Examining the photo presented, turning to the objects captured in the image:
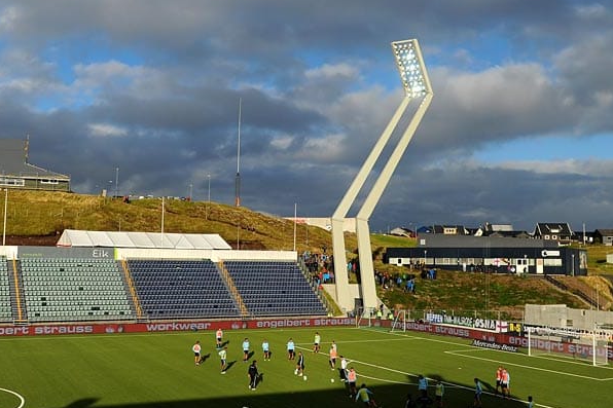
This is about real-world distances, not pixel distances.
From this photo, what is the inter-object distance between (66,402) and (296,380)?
45.1ft

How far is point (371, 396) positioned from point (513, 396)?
8462 mm

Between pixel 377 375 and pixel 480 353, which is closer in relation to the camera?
pixel 377 375

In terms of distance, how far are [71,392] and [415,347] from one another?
31629 millimetres

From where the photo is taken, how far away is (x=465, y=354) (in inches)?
2131

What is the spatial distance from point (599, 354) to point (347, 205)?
32396 mm

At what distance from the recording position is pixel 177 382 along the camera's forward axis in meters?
38.3

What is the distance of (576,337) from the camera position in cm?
5441

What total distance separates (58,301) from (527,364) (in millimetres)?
46062

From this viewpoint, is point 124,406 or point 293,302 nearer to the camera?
point 124,406

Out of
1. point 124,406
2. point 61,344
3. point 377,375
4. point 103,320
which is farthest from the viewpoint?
point 103,320

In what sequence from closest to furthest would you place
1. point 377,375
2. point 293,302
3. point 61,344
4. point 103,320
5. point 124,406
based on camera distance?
1. point 124,406
2. point 377,375
3. point 61,344
4. point 103,320
5. point 293,302

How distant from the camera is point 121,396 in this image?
3422cm

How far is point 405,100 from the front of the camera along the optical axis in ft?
248

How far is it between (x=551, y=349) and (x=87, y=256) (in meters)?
52.0

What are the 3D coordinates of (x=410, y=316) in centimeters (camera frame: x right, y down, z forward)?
(1241, 1337, 7910)

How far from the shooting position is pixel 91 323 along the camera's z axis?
213 feet

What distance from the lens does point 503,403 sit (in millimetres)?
35515

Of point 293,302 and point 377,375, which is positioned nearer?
point 377,375

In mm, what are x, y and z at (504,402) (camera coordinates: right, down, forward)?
(10568, 10615, 35771)

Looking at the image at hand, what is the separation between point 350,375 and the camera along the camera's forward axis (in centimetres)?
3494

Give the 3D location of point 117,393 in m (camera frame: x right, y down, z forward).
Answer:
(-10.12, 10.15, 34.99)

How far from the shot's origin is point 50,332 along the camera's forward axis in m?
60.9
